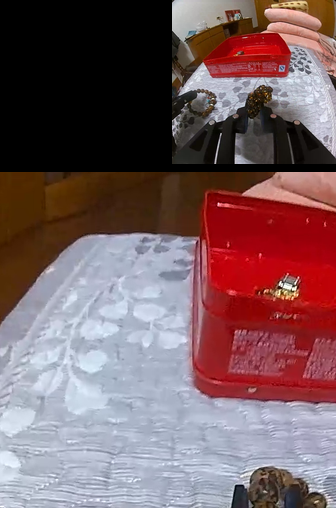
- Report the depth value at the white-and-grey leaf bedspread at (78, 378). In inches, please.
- 8.6in
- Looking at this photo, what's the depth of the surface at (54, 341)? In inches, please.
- 9.8in
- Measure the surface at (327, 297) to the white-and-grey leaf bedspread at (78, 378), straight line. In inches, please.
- 9.5in
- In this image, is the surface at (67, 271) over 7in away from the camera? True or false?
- true
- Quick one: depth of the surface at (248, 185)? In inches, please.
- 111.9in
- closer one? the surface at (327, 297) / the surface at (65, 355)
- the surface at (65, 355)
